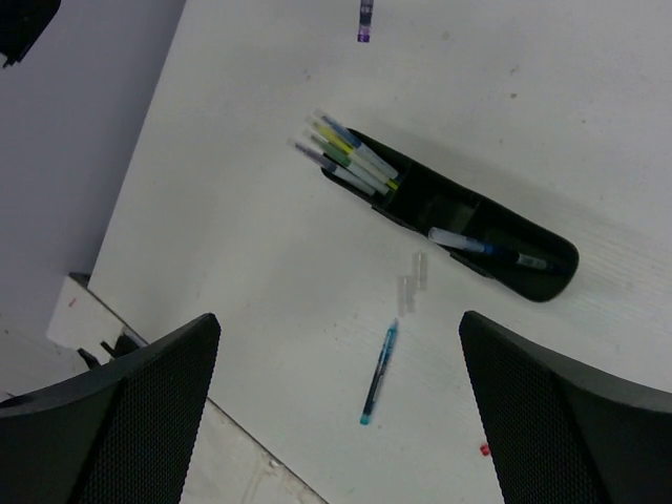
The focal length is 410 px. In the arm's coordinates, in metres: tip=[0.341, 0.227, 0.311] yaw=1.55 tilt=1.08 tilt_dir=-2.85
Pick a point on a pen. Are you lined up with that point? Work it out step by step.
Pen: pixel (389, 345)
Spot straight below the gripper: (496, 307)
Offset right in the image ≈ -0.113 m
Offset up in the image ≈ -0.041 m
Image right, in the arm's axes = (cos(yaw), sin(yaw)) = (cos(1.55), sin(1.55)) = (0.021, 1.000)
Image up, in the arm's axes = (-sin(yaw), cos(yaw)) = (-1.000, 0.021)
Move = offset right × image right + offset up × image up = -0.113 × (0.021, 1.000) + (-0.041) × (-1.000, 0.021) = (0.039, -0.114) m
New position = tip + move = (0.341, 0.227) + (0.039, -0.114) = (0.380, 0.113) m
Length of the move = √(0.039² + (-0.114)²) = 0.120 m
Lined up (within 0.02 m)? 0.120 ≥ 0.02, so no
